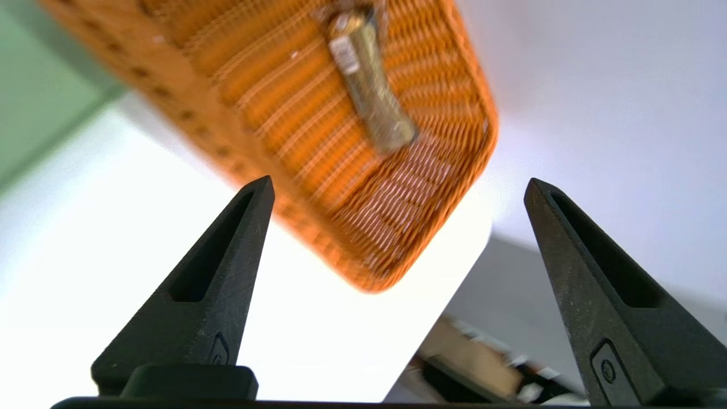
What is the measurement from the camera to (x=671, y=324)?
0.069m

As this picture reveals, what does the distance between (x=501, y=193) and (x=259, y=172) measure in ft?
1.073

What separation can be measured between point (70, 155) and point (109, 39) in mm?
104

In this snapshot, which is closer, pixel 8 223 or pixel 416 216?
pixel 8 223

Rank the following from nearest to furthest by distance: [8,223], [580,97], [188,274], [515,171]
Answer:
1. [188,274]
2. [8,223]
3. [580,97]
4. [515,171]

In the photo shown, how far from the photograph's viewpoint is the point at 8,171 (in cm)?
20.2

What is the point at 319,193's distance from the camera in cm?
32.1

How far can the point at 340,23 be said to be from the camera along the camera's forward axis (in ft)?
0.905

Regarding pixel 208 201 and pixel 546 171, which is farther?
pixel 546 171

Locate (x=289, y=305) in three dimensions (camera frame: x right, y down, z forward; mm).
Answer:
(-70, 90, 335)

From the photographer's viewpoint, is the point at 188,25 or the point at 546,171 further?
the point at 546,171

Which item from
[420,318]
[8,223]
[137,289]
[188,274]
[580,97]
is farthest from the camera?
[420,318]

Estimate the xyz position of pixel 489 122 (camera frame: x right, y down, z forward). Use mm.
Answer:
(103, -70, 309)

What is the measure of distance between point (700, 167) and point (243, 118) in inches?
13.24

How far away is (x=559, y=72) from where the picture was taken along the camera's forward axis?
279 mm

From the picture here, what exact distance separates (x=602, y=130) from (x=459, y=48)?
0.439ft

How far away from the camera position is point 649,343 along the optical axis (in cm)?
6.5

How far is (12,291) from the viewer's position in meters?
0.215

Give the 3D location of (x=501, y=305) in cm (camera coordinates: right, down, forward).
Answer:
(27.2, 20.1, 74.4)

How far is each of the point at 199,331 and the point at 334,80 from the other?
272mm

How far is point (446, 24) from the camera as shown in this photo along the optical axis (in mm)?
276

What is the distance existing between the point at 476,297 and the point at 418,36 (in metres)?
0.628

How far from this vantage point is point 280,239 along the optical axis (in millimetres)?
316
